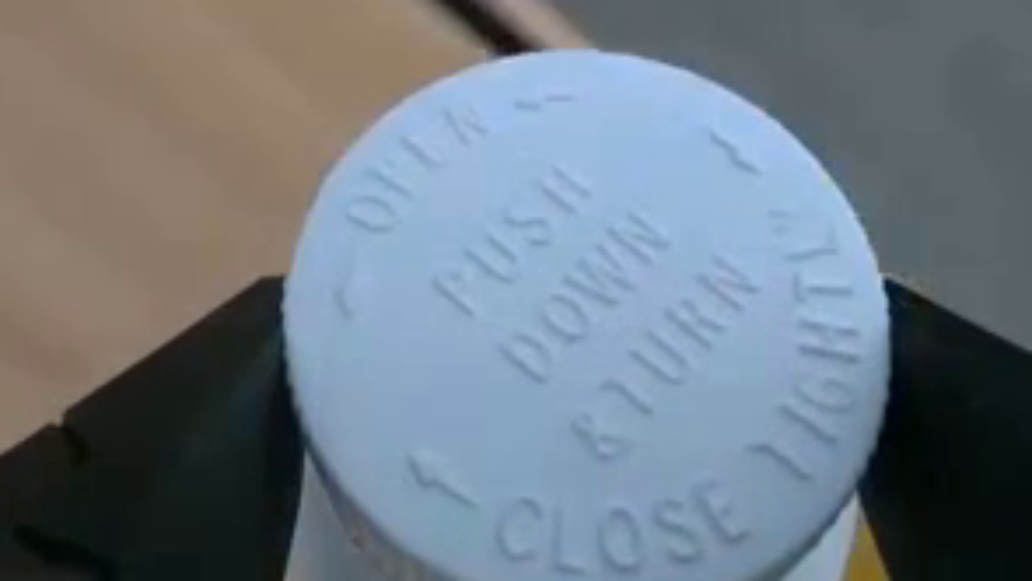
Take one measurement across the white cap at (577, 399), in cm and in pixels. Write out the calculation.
Actual span ≈ 4.7 cm
Endpoints: (295, 399), (883, 399)
Span in pixels = 883 - 295 = 588 px
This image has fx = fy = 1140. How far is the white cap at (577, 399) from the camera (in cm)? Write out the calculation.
Depth = focal length * actual span / span in pixels = 1140 * 4.7 / 588 = 9.1 cm
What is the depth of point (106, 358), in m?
0.275
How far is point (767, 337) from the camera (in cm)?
9.3
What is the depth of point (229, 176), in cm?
29.4
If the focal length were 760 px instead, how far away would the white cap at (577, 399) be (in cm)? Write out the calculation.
Depth = focal length * actual span / span in pixels = 760 * 4.7 / 588 = 6.1 cm
